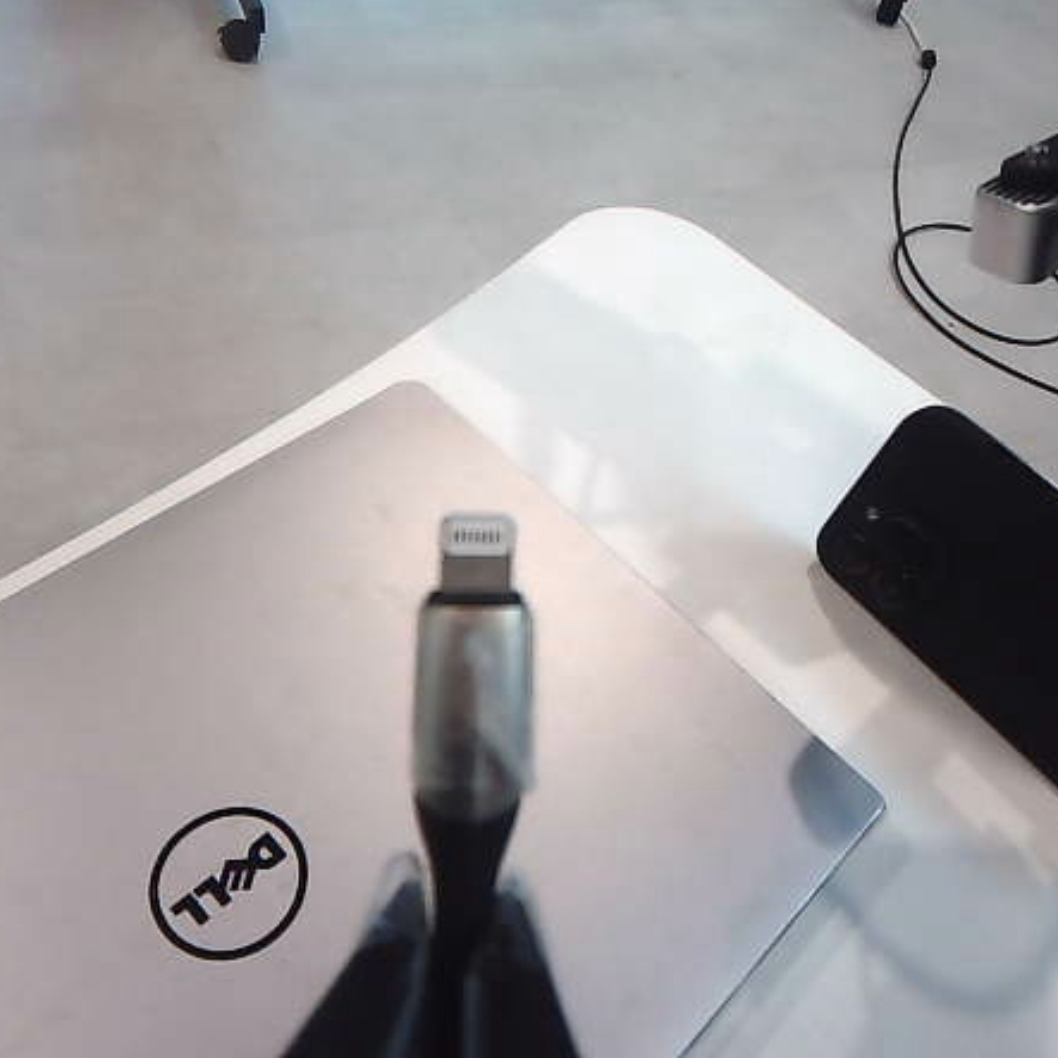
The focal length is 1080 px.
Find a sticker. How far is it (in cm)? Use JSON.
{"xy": [230, 877], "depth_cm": 28.9}
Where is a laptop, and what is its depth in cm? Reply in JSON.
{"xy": [101, 825], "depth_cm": 29.2}
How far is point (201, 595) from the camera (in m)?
0.34
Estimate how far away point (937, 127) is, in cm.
195.8
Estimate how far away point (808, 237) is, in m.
1.69
